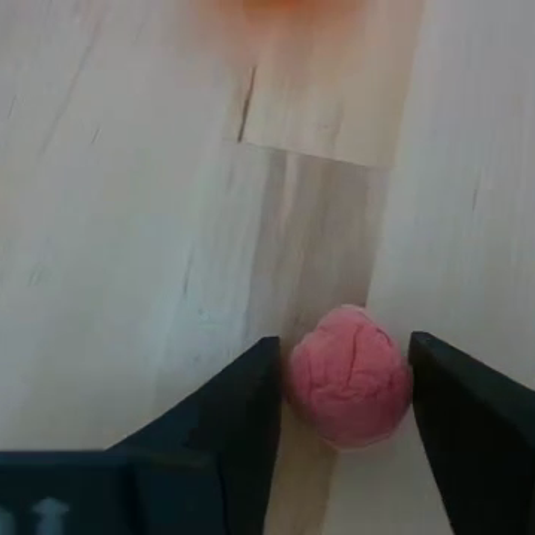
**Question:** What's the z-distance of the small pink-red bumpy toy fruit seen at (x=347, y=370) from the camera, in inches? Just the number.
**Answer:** 3.6

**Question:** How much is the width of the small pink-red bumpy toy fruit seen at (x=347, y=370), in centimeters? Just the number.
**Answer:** 2.5

